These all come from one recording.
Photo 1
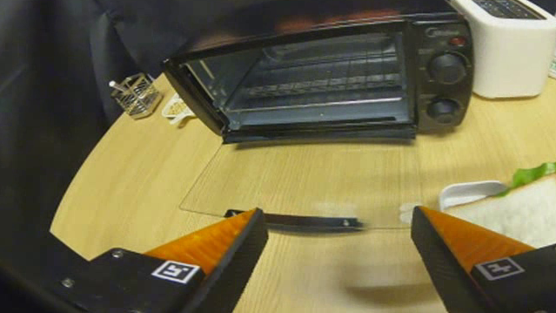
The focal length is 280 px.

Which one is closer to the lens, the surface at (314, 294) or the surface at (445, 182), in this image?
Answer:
surface at (314, 294)
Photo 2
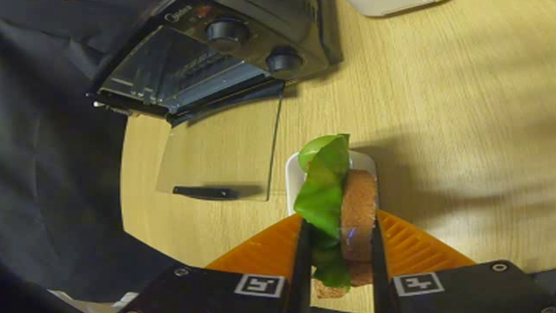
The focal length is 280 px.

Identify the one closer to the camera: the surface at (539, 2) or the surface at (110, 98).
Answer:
surface at (539, 2)
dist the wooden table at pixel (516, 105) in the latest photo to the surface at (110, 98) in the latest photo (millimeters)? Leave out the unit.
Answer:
546
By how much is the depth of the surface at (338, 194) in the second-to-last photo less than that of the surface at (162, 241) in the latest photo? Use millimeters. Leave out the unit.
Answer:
139
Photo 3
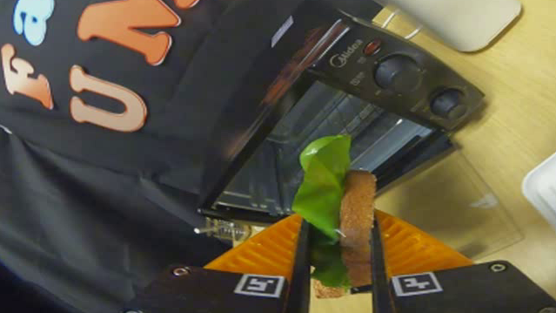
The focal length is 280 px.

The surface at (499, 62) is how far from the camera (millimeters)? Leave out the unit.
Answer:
241
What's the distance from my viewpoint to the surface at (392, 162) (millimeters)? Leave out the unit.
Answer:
313
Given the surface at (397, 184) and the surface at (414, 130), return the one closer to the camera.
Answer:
surface at (414, 130)
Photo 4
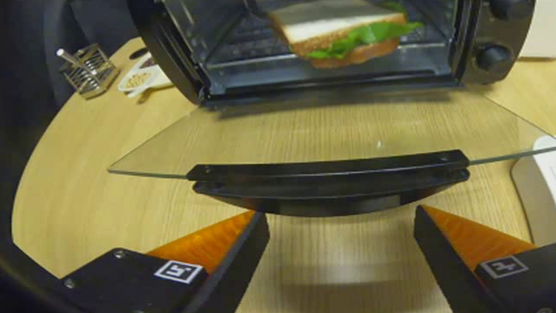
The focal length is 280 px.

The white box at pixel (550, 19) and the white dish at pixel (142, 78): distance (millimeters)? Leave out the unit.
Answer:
676
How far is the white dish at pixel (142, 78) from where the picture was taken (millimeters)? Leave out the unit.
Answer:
484
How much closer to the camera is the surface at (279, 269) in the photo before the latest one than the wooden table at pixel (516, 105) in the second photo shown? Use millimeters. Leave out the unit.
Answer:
84
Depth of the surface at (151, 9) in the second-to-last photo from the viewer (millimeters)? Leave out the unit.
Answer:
605
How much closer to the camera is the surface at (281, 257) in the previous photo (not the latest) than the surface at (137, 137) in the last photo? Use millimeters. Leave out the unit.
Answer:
273
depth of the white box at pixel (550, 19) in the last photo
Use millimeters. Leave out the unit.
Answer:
194
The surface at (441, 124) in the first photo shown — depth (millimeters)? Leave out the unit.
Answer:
294
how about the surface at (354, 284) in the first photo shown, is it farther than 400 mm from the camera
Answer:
No
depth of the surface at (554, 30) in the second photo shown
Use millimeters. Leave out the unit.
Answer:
148
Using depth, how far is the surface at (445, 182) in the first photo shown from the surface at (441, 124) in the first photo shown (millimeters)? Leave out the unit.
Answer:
81
